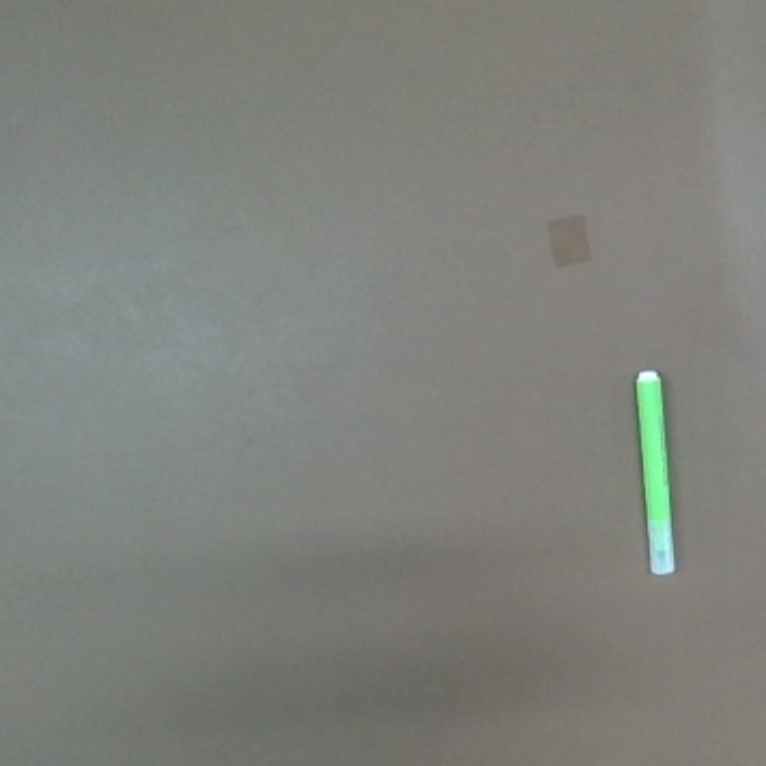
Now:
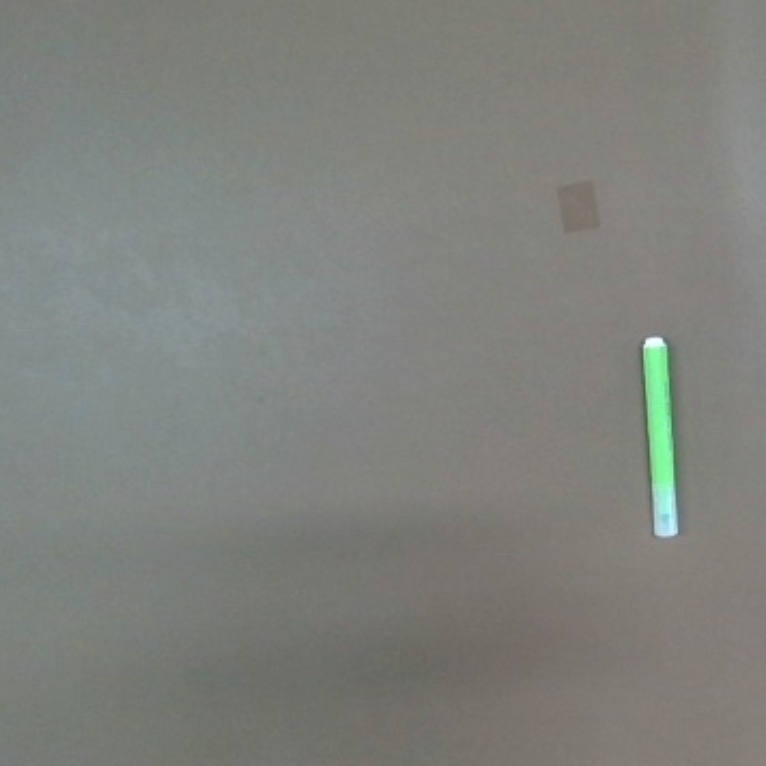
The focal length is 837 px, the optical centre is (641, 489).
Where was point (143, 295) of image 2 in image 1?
[130, 335]
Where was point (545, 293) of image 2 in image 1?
[537, 328]
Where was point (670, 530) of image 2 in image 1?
[666, 567]
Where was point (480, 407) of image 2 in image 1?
[473, 444]
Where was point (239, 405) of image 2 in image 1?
[228, 445]
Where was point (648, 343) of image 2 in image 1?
[642, 377]
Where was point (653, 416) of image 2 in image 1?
[648, 451]
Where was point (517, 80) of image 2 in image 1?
[506, 115]
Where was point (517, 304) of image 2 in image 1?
[509, 339]
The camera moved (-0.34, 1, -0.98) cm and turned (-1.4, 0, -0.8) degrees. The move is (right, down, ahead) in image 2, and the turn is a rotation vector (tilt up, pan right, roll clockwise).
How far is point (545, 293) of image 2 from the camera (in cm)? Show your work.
In image 1: (537, 328)
Lens distortion: small
Without the rotation = (537, 328) rotated by (1.4, 0, 0.8) degrees = (539, 305)
Disparity in y = 305 - 293 = 12 px
Pixels from centre = 305 - 489 = -184 px
Depth = (focal length × move down - pixels from centre × move ahead) / disparity = (837 × 1 - (-184) × (-0.98)) / 12 = (837 - 180.32) / 12 = 656.68 / 12 = 54.7 cm
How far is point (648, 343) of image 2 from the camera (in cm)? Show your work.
In image 1: (642, 377)
Lens distortion: small
Without the rotation = (642, 377) rotated by (1.4, 0, 0.8) degrees = (644, 356)
Disparity in y = 356 - 343 = 13 px
Pixels from centre = 356 - 489 = -133 px
Depth = (focal length × move down - pixels from centre × move ahead) / disparity = (837 × 1 - (-133) × (-0.98)) / 13 = (837 - 130.34) / 13 = 706.66 / 13 = 54.4 cm
